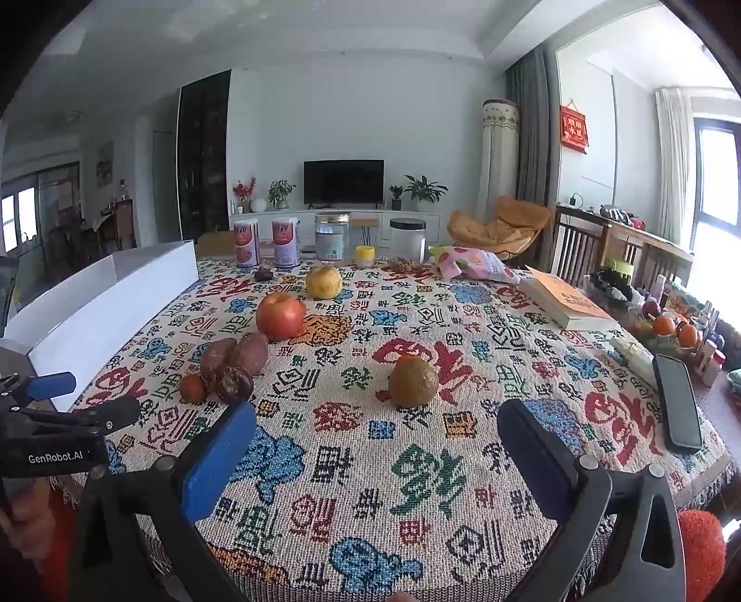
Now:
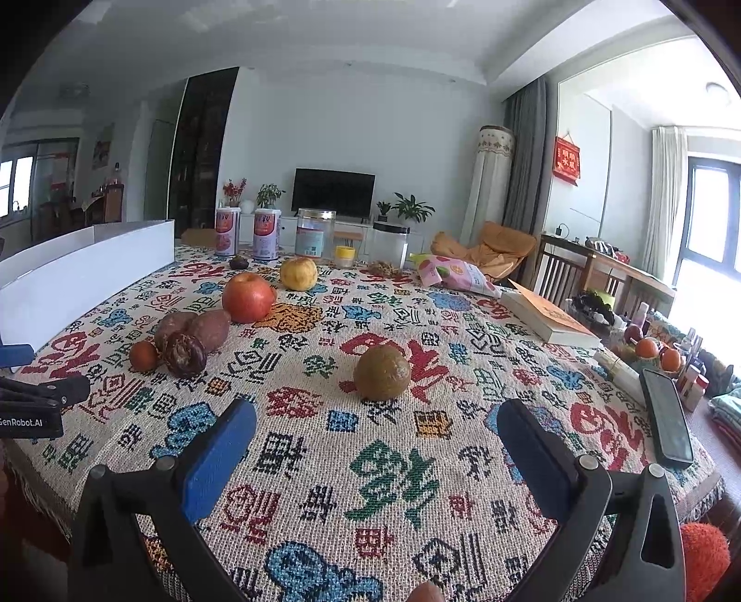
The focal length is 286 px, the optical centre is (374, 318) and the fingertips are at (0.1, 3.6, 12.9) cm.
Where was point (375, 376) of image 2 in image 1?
[407, 388]
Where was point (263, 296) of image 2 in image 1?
[295, 314]
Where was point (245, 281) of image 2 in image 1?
[276, 303]
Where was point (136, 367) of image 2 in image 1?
[187, 398]
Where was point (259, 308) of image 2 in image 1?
[292, 326]
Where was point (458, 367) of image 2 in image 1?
[481, 366]
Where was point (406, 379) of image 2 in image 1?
[435, 386]
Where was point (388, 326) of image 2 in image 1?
[414, 329]
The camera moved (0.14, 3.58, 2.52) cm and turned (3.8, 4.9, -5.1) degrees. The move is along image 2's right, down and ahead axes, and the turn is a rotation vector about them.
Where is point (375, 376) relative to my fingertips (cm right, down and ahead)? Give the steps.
Same point in image 1: (407, 388)
Lens distortion: small
Corrected for the turn = (407, 388) rotated by (-3.8, -4.9, 5.1) degrees = (376, 410)
Parallax in y = 410 − 376 = 34 px
Pixels from centre = 410 − 318 = 92 px
Depth = (focal length × move down − pixels from centre × move ahead) ÷ parallax = (286 × 3.58 − 92 × 2.52) ÷ 34 = (1023.88 − 231.84) ÷ 34 = 792.04 ÷ 34 = 23.3 cm
Right of the camera = (x − centre x) × depth ÷ focal length = (375 − 374) × 23.3 ÷ 286 = 0.1 cm
Down from the camera = (y − centre y) × depth ÷ focal length = (376 − 318) × 23.3 ÷ 286 = 4.7 cm
From the fingertips = (right, down, depth) − fingertips = (0.1, 4.7, 23.3) − (0.1, 3.6, 12.9) = (0.0, 1.1, 10.4) cm
Is that point where the fingertips would close? no
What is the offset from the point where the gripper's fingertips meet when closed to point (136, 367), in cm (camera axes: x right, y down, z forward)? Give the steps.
Same point in image 1: (187, 398)
Lens distortion: noticeable, but triangulation still works here
Corrected for the turn = (187, 398) rotated by (-3.8, -4.9, 5.1) degrees = (138, 405)
Parallax in y = 405 − 367 = 38 px
Pixels from centre = 405 − 318 = 87 px
Depth = (focal length × move down − pixels from centre × move ahead) ÷ parallax = (286 × 3.58 − 87 × 2.52) ÷ 38 = (1023.88 − 219.24) ÷ 38 = 804.64 ÷ 38 = 21.2 cm
Right of the camera ≈ -24.2 cm
Down from the camera ≈ 4.9 cm
From the fingertips = (right, down, depth) − fingertips = (-24.2, 4.9, 21.2) − (0.1, 3.6, 12.9) = (-24.3, 1.3, 8.3) cm
Is that point where the fingertips would close? no
